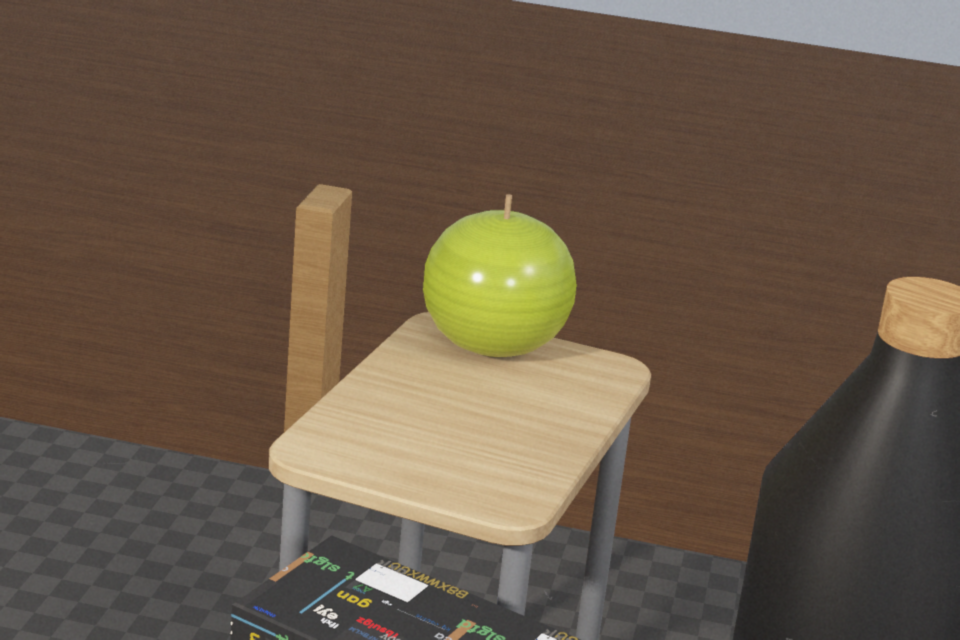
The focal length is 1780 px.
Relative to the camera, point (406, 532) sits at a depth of 825 mm.
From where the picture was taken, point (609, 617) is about 956 mm away.
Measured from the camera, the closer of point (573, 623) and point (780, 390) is point (573, 623).
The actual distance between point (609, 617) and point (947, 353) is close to 411 mm.
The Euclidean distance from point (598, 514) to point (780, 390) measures 2056 mm.
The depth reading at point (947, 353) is 582 mm.
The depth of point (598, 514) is 785 mm.
